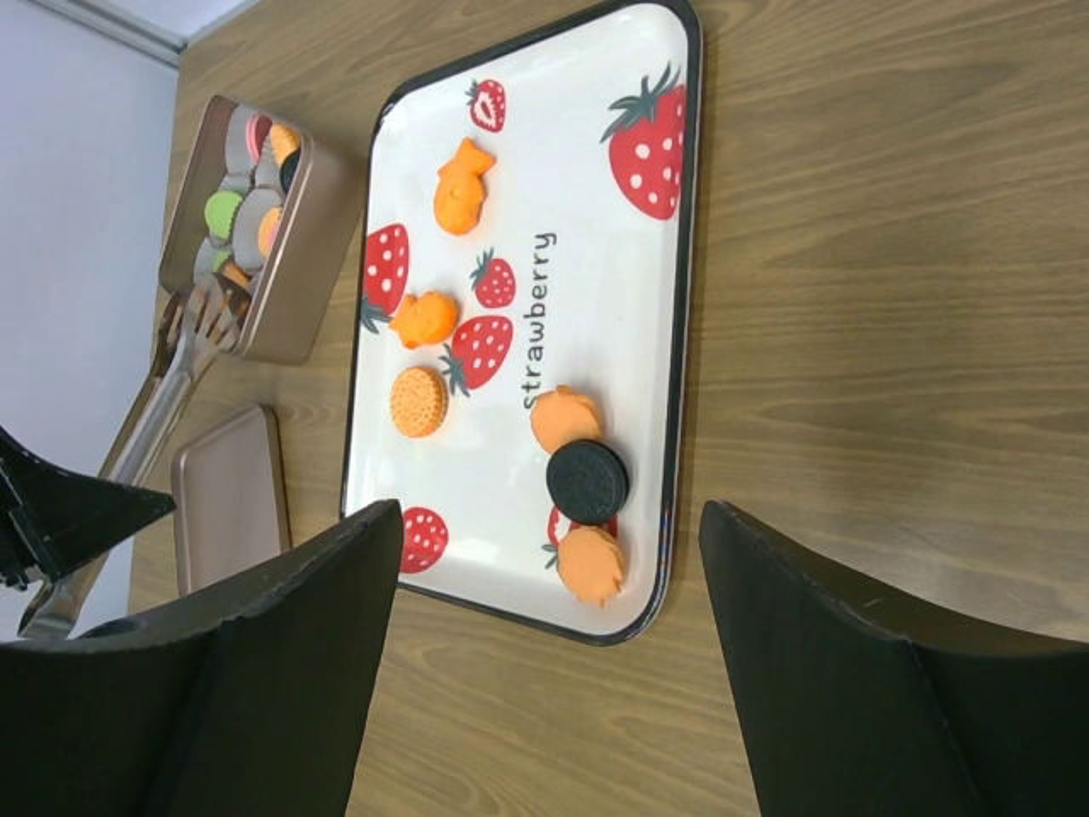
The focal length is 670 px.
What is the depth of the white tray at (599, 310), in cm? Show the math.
Real size ≈ 35.5 cm
Opposite edges: (502, 614), (539, 32)
Size in the image = √((539 - 502)² + (614 - 32)²) = 583 px
Distance from the camera = focal length × real size / size in the image = 670 × 35.5 / 583 = 40.8 cm
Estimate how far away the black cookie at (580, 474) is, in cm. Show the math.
Real size ≈ 4.5 cm
Opposite edges: (557, 451), (617, 512)
Size in the image = √((617 - 557)² + (512 - 451)²) = 86 px
Distance from the camera = focal length × real size / size in the image = 670 × 4.5 / 86 = 35.1 cm
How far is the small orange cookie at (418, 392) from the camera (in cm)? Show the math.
Real size ≈ 4.7 cm
Opposite edges: (418, 366), (418, 436)
Size in the image = 436 - 366 = 70 px
Distance from the camera = focal length × real size / size in the image = 670 × 4.7 / 70 = 45.0 cm
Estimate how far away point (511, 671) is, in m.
0.402
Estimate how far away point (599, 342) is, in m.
0.375
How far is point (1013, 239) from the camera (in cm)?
26.3
